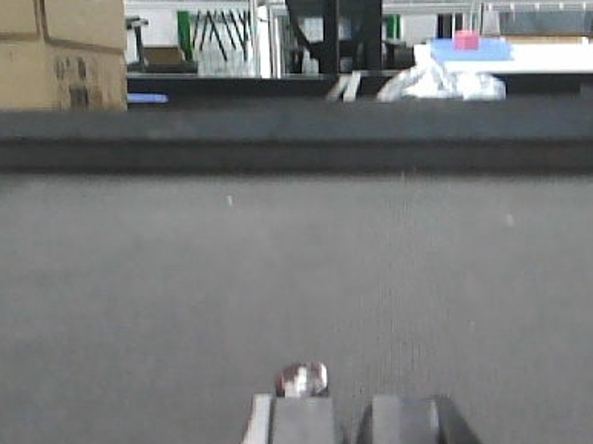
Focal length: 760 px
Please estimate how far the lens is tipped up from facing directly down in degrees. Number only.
71

